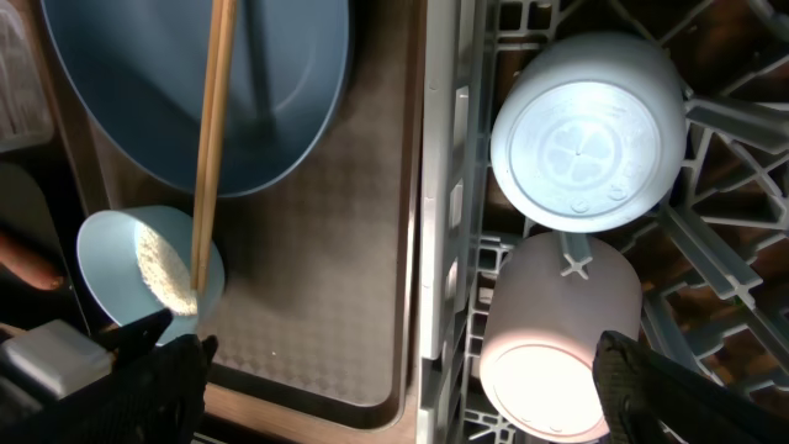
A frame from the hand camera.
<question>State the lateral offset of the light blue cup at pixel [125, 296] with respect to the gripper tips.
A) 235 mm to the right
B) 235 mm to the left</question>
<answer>B</answer>
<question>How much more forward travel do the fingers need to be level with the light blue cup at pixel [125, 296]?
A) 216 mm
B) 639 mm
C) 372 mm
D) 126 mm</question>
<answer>A</answer>
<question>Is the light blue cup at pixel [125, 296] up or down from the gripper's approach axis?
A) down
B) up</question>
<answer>A</answer>
